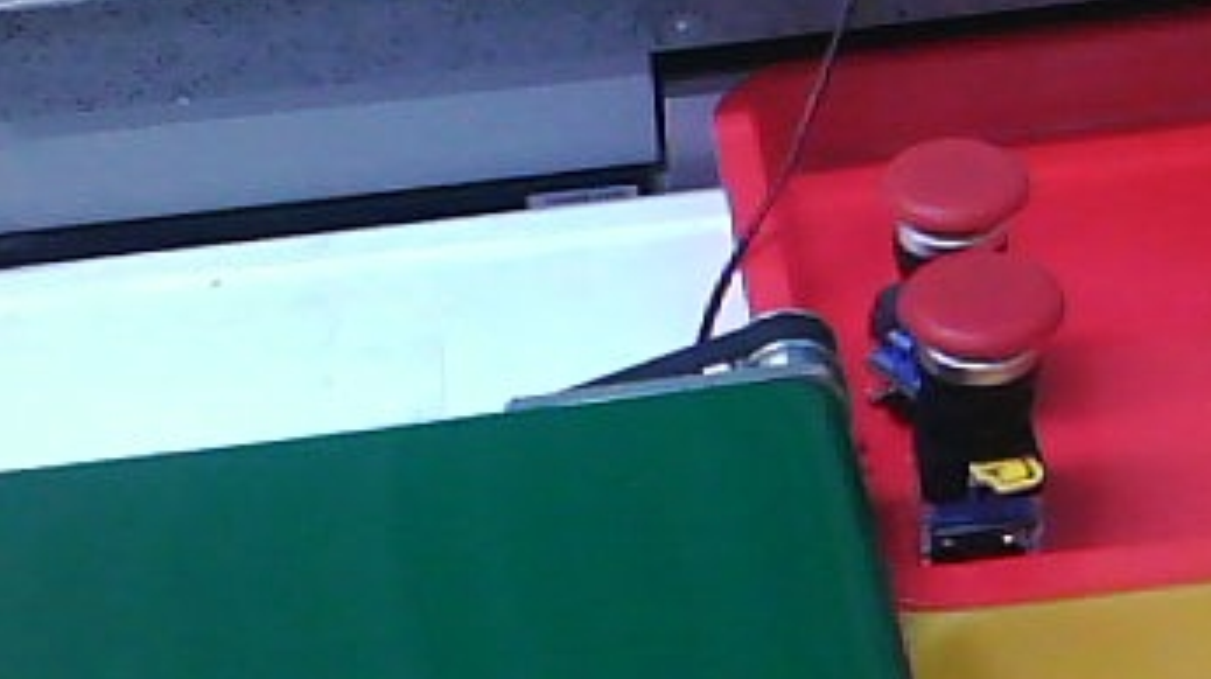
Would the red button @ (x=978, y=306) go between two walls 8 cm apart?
Yes.
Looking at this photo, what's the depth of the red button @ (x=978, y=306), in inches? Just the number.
15.7
